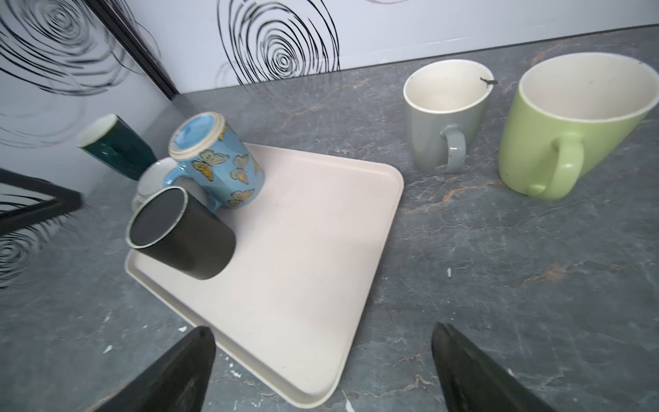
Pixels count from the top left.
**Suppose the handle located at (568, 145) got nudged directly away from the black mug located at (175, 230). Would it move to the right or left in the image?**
right

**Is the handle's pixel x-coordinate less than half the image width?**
no

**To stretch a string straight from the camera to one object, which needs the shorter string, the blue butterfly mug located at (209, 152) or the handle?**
the handle

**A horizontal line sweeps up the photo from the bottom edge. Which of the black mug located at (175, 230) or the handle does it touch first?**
the black mug

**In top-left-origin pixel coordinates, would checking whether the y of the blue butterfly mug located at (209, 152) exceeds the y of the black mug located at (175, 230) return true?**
no

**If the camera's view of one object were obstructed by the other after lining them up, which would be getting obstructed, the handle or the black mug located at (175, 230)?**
the black mug

